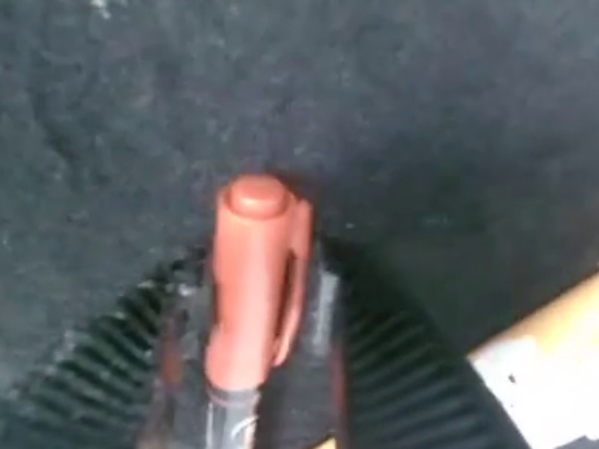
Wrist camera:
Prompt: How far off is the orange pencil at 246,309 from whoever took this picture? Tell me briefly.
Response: The depth at the orange pencil at 246,309 is 11.5 centimeters.

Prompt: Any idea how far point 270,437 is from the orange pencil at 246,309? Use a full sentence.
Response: The vector from point 270,437 to the orange pencil at 246,309 has a length of 4.5 centimeters.

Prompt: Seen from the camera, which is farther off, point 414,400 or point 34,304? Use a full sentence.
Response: Between point 414,400 and point 34,304, the greater distance from the camera belongs to point 34,304.

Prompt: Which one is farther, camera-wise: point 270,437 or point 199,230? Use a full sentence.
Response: Of point 270,437 and point 199,230, the one with the larger depth is point 270,437.

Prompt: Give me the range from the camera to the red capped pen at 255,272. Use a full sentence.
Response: Looking through the camera, the red capped pen at 255,272 is about 11.1 centimeters away.

